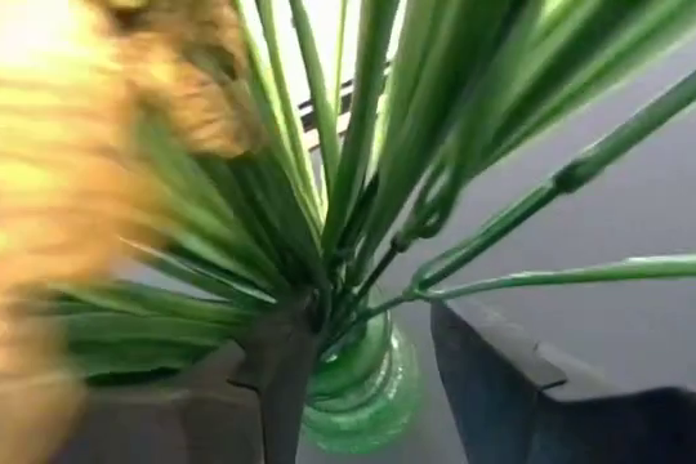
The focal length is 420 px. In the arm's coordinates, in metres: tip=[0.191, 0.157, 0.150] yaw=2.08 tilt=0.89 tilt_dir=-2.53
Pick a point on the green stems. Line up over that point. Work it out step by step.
Green stems: pixel (349, 221)
Going straight down, the gripper lands at: (391, 402)
Error right in the image ≈ -0.006 m
Error up in the image ≈ 0.023 m
Image right, in the arm's axes = (cos(yaw), sin(yaw)) = (cos(2.08), sin(2.08)) = (-0.487, 0.873)
Image up, in the arm's axes = (-sin(yaw), cos(yaw)) = (-0.873, -0.487)
Move = error right × image right + error up × image up = -0.006 × (-0.487, 0.873) + 0.023 × (-0.873, -0.487) = (-0.017, -0.016) m
Goal = tip + move = (0.191, 0.157) + (-0.017, -0.016) = (0.174, 0.141) m
Distance to move = √((-0.017)² + (-0.016)²) = 0.023 m
Lined up before the move (within 0.02 m)? 0.023 ≥ 0.02, so no
